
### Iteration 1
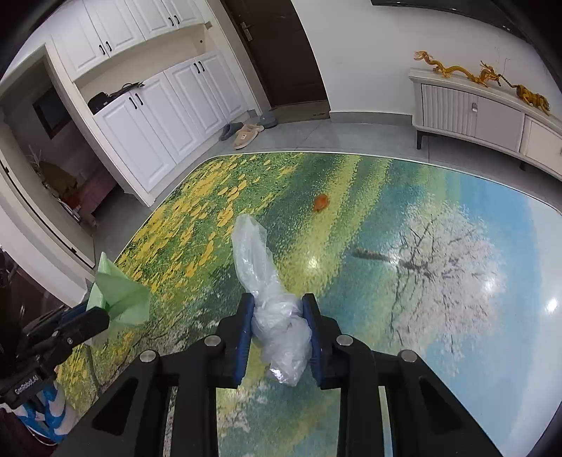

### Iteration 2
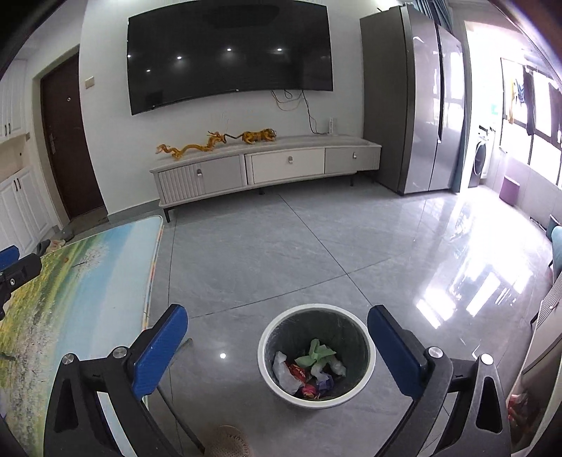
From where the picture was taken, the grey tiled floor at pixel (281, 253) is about 108.2 centimetres away.
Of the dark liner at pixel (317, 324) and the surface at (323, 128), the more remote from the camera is the surface at (323, 128).
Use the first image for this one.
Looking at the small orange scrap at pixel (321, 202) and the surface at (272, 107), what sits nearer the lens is the small orange scrap at pixel (321, 202).
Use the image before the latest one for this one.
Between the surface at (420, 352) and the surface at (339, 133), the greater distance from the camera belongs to the surface at (339, 133).
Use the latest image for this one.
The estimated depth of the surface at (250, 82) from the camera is 124.5 centimetres.
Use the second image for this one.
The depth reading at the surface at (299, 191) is 169.0 centimetres.
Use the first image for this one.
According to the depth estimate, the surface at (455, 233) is 12.3 centimetres from the camera.
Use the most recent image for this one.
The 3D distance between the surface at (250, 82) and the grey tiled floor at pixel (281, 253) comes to 125.0 centimetres.
